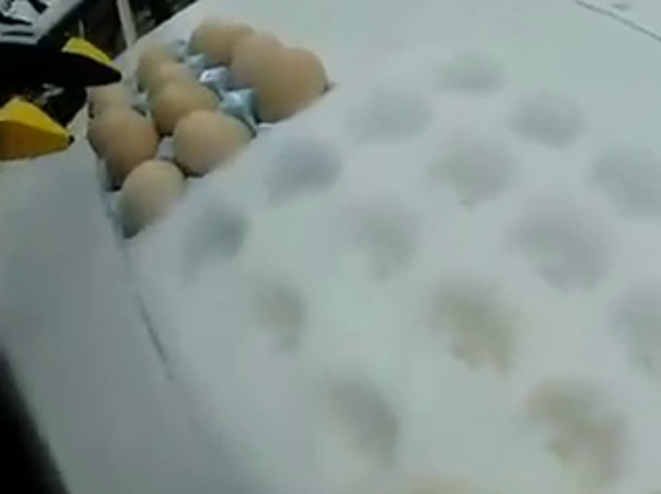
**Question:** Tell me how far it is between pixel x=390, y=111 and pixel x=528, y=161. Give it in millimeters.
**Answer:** Estimated: 75 mm.

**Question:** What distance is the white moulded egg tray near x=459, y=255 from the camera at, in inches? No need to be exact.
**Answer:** About 6 in from the camera.

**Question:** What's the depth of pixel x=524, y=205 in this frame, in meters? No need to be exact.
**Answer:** 0.16 m.

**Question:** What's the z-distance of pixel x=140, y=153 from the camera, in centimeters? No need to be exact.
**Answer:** Roughly 25 cm from the viewpoint.

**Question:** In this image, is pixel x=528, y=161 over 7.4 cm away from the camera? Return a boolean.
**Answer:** True

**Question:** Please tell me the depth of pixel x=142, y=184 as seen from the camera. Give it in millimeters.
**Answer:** Maybe 220 mm.

